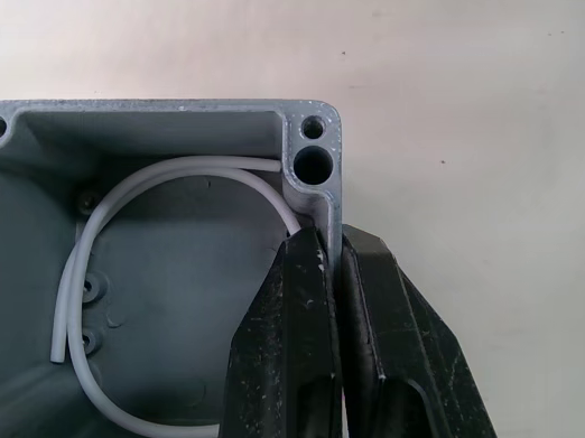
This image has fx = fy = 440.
Tell me by how much the grey box at (x=147, y=307) is farther from the camera than the point at (x=27, y=428). (in centimeters) Leave out the unit.
=> 2.7
In this image, which is closer: the point at (x=412, y=323) or the point at (x=108, y=290)?
=> point at (x=412, y=323)
Can you tell how far the point at (x=404, y=123) is from the camera (centimeters)? Leave out the unit.
=> 12.9
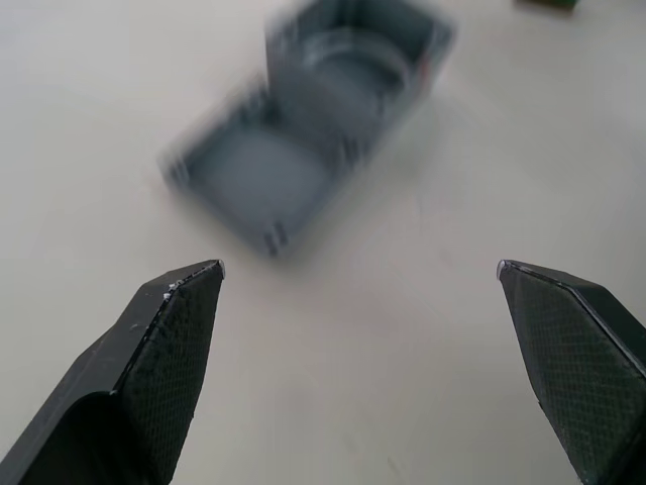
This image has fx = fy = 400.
Tell me by how much the point at (x=557, y=320) is farther from the camera than the point at (x=62, y=395). (in centimeters) Leave out the unit.
=> 2.1
In this image, which is closer: the point at (x=114, y=340) or the point at (x=326, y=186)?
=> point at (x=114, y=340)
Can you tell how far the point at (x=550, y=419) is from the camera (centimeters)? Leave out the unit.
=> 8.0
